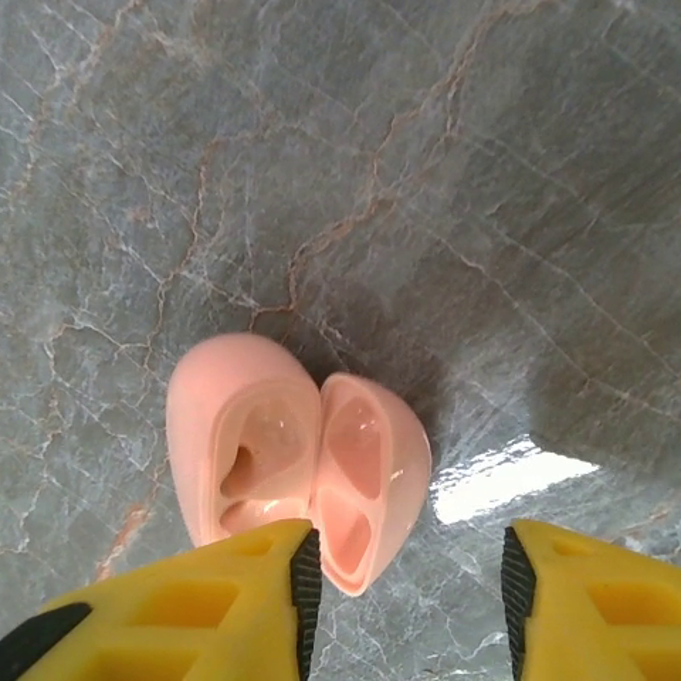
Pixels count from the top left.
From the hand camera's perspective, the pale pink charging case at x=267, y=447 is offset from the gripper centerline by 0.7 cm up.
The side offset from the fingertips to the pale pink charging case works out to 2.8 cm to the left.
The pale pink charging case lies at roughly 10.6 cm from the camera.
